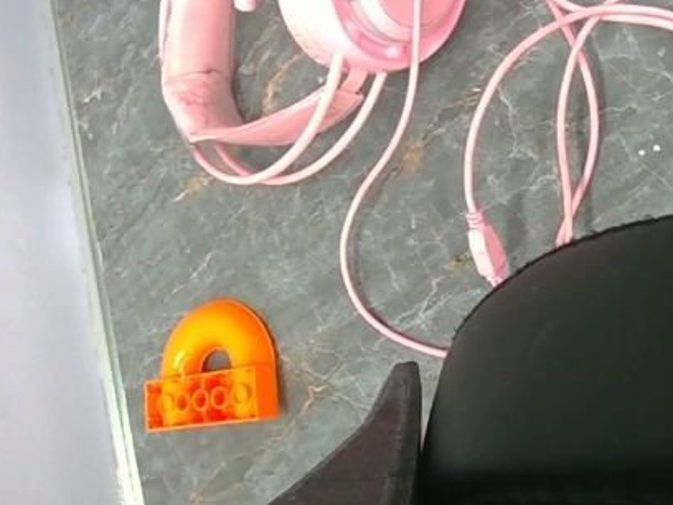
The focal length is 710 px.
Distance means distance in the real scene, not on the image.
distance point <30, 340> to point <485, 362>	0.553 metres
point <231, 350> z distance from camera	0.454 metres
nearest pick (point <485, 362>, point <30, 340>)	Point <485, 362>
depth order point <235, 27> vs point <68, 213> - farther	Point <68, 213>
point <472, 114>-point <208, 80> closer to camera	Point <472, 114>
